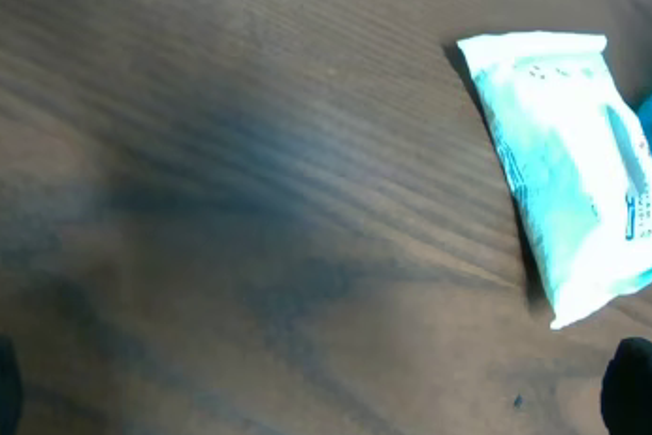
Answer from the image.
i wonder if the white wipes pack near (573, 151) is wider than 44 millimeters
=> Yes
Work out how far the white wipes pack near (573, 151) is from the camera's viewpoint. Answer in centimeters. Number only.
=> 23.8
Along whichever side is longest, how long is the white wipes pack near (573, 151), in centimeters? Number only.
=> 11.4
